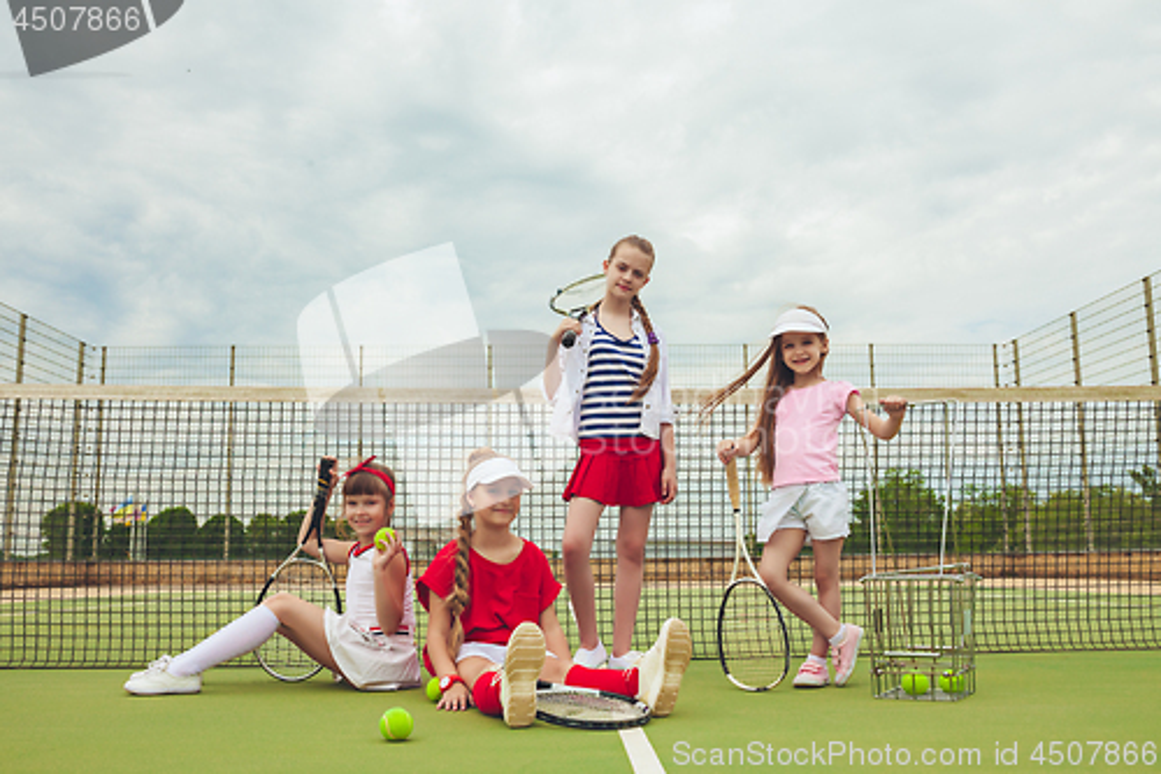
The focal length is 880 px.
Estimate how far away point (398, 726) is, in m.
2.795
